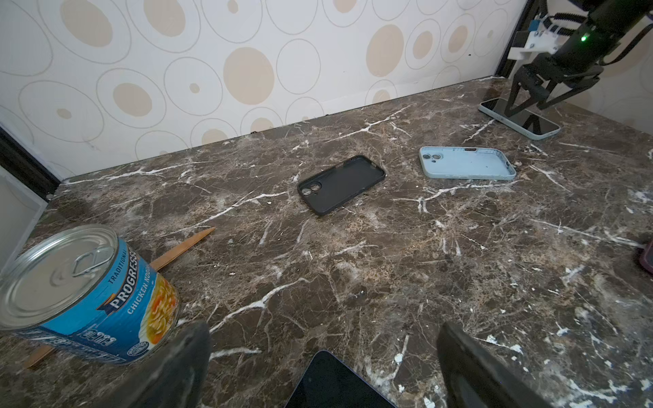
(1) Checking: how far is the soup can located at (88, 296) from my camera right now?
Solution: 17.2 cm
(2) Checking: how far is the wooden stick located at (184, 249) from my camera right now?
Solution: 31.9 cm
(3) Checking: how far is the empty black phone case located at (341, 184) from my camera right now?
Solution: 39.3 cm
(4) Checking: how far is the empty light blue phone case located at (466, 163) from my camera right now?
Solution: 41.5 cm
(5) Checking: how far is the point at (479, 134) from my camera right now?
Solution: 48.0 cm
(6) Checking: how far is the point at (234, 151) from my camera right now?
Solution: 47.5 cm
